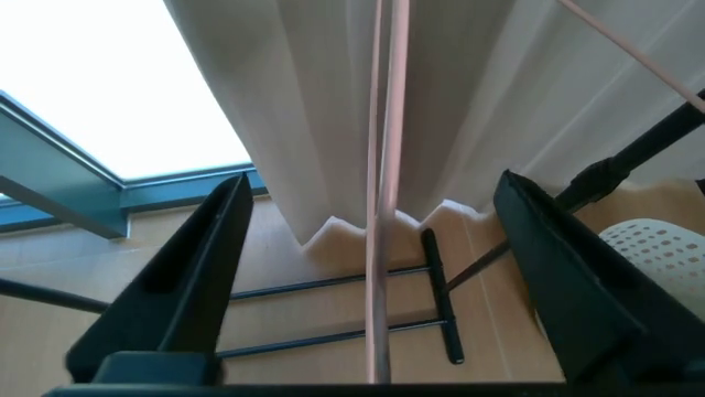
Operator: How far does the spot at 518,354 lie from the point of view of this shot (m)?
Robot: That's 1.042 m.
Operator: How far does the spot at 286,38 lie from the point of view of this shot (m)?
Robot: That's 0.500 m.
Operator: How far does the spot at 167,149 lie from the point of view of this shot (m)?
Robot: That's 1.051 m.
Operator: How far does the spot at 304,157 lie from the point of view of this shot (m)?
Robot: That's 0.769 m.
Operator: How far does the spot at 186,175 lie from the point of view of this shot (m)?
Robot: That's 1.183 m.
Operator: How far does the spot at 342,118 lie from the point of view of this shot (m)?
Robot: That's 0.633 m.
